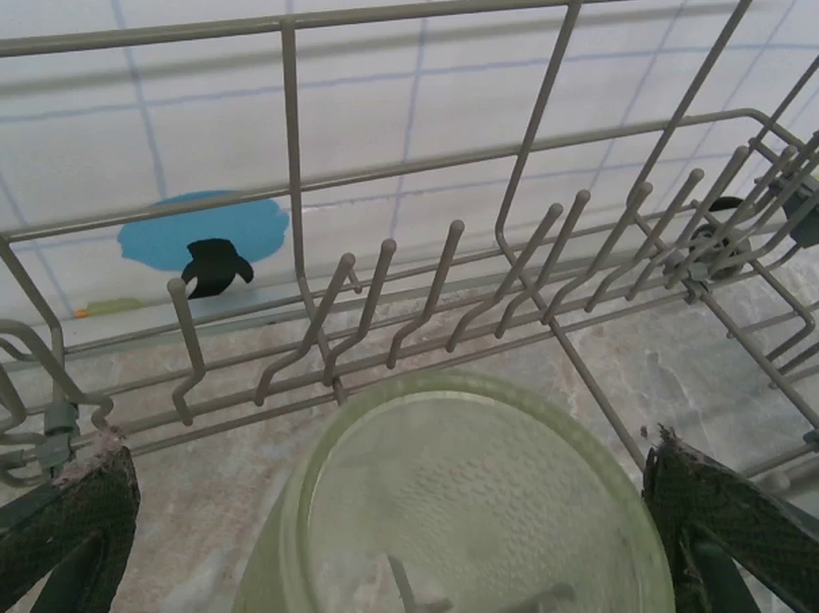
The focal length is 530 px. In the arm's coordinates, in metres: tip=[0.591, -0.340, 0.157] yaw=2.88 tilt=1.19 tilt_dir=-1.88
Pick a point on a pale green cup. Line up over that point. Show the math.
Pale green cup: at (468, 507)
Spot straight below the gripper: below the image
Gap right in the image ~ 0.018 m
Gap up in the image ~ 0.001 m
Image right, in the arm's axes = (cos(yaw), sin(yaw)) = (cos(2.88), sin(2.88)) = (-0.966, 0.259)
Image up, in the arm's axes = (-sin(yaw), cos(yaw)) = (-0.259, -0.966)
Move = gap right * image right + gap up * image up = 0.018 * (-0.966, 0.259) + 0.001 * (-0.259, -0.966) = (-0.018, 0.004) m
Target = tip + move = (0.591, -0.340) + (-0.018, 0.004) = (0.573, -0.336) m
Distance to move = sqrt((-0.018)**2 + 0.004**2) = 0.018 m
Already lined up (within 0.02 m)? 0.018 < 0.02, so yes
